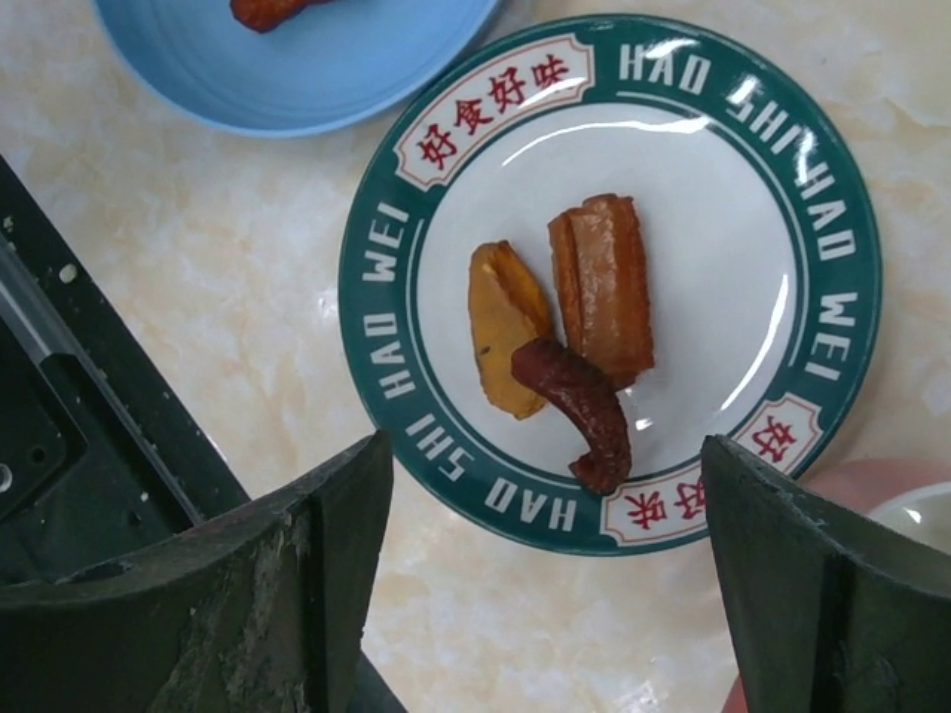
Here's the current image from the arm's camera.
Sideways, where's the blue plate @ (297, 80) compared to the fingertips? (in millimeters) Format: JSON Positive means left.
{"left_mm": 111}
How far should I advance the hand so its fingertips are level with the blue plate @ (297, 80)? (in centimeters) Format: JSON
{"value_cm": 19.1}
